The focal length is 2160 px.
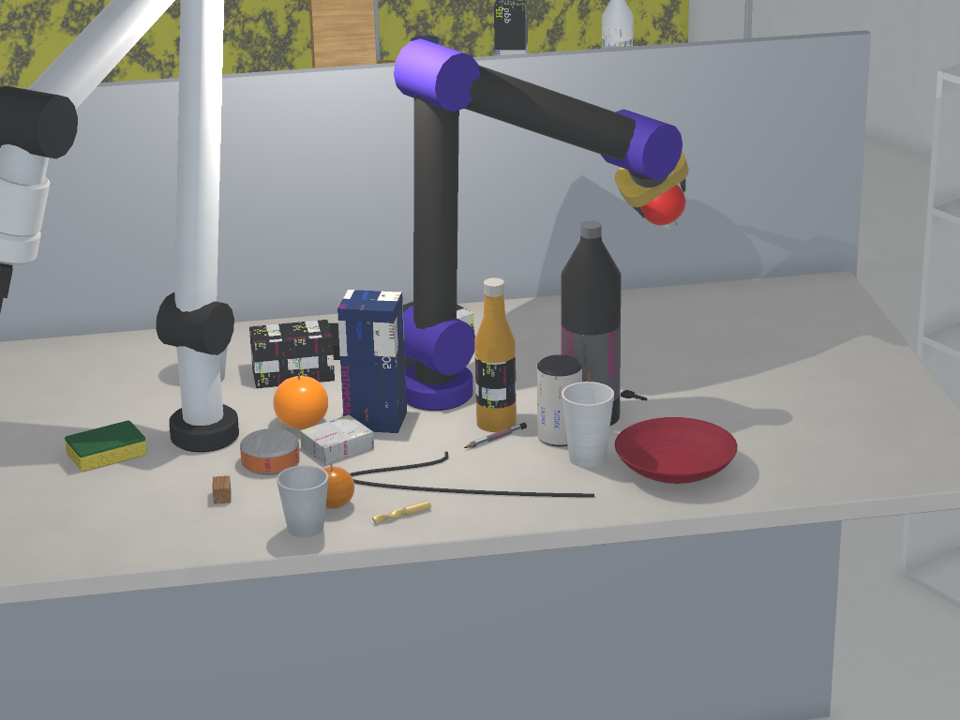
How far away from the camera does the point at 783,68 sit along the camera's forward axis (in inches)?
139.49

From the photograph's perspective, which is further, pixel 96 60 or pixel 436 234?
pixel 436 234

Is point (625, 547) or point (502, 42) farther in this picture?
point (502, 42)

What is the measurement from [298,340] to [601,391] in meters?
0.51

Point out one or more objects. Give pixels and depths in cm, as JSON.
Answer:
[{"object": "box", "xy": [373, 358], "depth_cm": 316.7}, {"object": "bottle", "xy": [495, 363], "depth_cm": 316.3}]

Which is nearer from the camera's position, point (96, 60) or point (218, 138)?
point (96, 60)

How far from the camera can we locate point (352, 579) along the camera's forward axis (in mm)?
3833

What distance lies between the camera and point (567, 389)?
3.10 meters

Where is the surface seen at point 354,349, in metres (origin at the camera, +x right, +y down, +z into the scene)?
(-0.183, -0.016, 3.166)

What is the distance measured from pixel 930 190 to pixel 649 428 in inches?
51.00

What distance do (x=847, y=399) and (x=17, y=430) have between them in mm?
1257

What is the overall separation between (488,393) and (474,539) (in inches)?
12.51

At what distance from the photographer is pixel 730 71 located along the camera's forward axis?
11.584 ft

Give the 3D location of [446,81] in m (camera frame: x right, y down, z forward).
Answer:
(-0.047, -0.396, 3.070)

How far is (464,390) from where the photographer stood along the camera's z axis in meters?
3.28

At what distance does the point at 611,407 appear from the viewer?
10.112 ft

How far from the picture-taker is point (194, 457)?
10.376 feet

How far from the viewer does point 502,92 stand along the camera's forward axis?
122.94 inches
